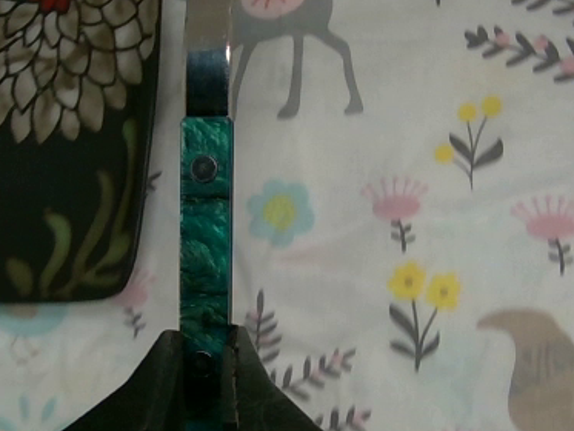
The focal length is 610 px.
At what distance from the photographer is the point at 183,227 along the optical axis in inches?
5.51

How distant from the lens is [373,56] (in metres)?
0.25

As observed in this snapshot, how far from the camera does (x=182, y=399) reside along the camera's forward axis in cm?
9.5

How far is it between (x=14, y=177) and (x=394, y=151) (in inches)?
6.16

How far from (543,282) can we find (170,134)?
15.7 centimetres

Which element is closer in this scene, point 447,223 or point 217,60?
point 217,60

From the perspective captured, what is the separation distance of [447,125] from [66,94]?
156 millimetres

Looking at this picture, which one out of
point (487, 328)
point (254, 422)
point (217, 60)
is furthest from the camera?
point (487, 328)

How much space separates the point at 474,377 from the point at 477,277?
38mm

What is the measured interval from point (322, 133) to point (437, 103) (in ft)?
0.15

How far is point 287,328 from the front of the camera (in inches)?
9.36

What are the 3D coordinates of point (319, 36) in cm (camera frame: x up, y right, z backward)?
(7.3, 1.3, -25.6)

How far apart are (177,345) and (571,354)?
0.17 m

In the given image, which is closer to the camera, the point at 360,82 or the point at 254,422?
the point at 254,422

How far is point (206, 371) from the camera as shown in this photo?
0.11 m

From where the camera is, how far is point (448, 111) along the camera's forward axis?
0.814 ft

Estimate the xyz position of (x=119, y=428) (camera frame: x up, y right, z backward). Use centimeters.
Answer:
(-3.0, -2.4, -8.2)

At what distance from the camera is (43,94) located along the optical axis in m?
0.25

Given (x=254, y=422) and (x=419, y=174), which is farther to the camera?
(x=419, y=174)

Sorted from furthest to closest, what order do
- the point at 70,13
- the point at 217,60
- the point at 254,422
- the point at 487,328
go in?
the point at 70,13 > the point at 487,328 > the point at 217,60 > the point at 254,422

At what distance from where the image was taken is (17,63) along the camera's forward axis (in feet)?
0.84

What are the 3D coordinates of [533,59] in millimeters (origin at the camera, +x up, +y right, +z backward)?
(60, 95, -250)

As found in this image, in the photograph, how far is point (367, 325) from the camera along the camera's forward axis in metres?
0.24
